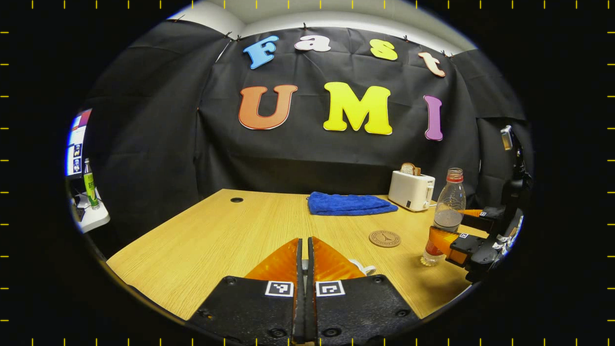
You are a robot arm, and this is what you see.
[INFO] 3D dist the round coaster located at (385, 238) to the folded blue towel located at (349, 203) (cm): 22.2
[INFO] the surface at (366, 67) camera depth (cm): 62.4
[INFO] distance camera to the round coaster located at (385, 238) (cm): 33.8
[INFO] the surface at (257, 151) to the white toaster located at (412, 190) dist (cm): 69.8
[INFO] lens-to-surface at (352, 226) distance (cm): 42.0
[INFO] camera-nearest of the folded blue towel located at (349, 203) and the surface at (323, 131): folded blue towel located at (349, 203)
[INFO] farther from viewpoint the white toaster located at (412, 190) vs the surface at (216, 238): white toaster located at (412, 190)
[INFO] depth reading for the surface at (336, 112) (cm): 67.3
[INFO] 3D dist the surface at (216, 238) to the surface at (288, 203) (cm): 34.0
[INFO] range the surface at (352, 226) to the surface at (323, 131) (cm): 48.0
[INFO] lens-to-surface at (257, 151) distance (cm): 71.2
